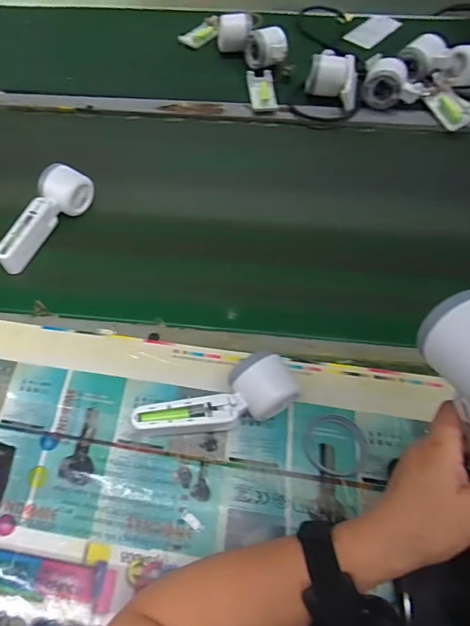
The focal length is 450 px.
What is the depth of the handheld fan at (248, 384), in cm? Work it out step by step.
Edges: (134, 429), (284, 362)
Physical span ≈ 16.5 cm
Span in the image = √((284 − 134)² + (429 − 362)²) = 164 px
Distance = focal length × physical span / span in the image = 450 × 16.5 / 164 = 45.3 cm
